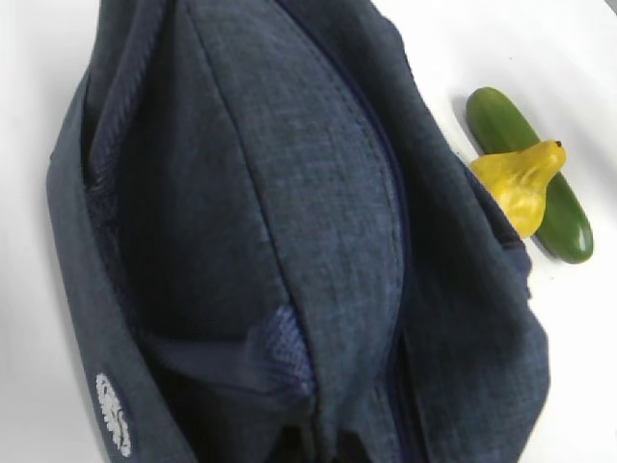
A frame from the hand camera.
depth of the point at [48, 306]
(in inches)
10.8 in.
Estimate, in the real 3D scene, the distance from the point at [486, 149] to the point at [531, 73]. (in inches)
6.7 in.
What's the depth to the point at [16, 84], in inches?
12.7 in.
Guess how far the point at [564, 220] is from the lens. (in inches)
15.7 in.
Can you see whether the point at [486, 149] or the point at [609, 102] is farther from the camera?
The point at [609, 102].
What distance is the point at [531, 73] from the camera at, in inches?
21.4 in.
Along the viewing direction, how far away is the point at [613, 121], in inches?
22.1 in.
